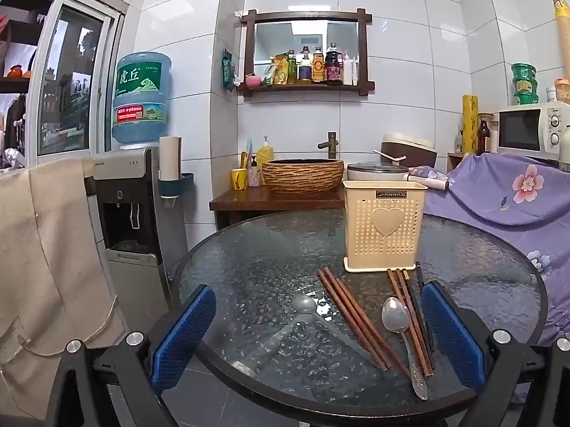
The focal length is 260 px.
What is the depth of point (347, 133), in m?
1.420
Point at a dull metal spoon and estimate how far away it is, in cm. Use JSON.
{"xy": [395, 315], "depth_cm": 29.8}
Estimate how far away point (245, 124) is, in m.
1.390
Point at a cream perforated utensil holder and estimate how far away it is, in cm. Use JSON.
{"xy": [383, 211], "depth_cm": 41.7}
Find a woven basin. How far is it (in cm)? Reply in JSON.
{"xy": [302, 177], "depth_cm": 104.3}
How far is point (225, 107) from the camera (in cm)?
117.4
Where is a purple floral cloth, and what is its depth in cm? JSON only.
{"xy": [523, 206], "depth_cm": 73.3}
